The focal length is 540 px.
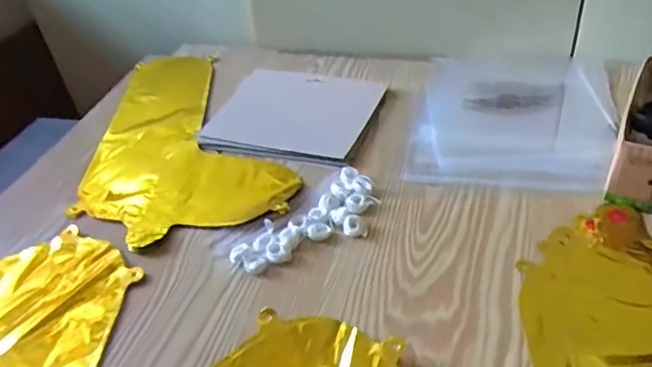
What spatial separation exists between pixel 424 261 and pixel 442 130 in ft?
0.724

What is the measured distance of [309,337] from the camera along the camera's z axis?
42.4 cm

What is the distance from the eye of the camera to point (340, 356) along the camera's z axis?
40.8 centimetres

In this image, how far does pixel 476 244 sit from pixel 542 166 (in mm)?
146

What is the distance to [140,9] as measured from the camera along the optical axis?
2.984 feet

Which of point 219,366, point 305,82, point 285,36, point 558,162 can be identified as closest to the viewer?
point 219,366

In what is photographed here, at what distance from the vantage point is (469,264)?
476 millimetres

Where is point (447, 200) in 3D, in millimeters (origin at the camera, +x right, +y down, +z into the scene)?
(124, 18, 547)

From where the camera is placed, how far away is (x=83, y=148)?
0.705 meters

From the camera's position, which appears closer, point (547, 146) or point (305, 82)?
point (547, 146)

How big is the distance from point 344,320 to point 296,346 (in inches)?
1.76

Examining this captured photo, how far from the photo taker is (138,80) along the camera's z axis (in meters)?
0.819

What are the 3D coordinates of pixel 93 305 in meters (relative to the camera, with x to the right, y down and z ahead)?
(-0.207, 0.109, 0.476)

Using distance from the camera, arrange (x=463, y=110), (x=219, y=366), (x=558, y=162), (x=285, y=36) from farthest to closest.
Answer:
(x=285, y=36), (x=463, y=110), (x=558, y=162), (x=219, y=366)

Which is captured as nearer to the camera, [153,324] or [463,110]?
[153,324]

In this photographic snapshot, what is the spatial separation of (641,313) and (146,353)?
1.293 ft

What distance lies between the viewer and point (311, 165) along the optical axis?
60.2 centimetres

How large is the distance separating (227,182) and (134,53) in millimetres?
491

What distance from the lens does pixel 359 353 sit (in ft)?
1.332

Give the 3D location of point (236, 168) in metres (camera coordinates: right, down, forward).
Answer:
(-0.105, -0.017, 0.628)

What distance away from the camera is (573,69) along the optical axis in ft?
2.439

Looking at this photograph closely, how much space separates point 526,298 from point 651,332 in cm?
9.0

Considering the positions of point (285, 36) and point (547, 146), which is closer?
point (547, 146)
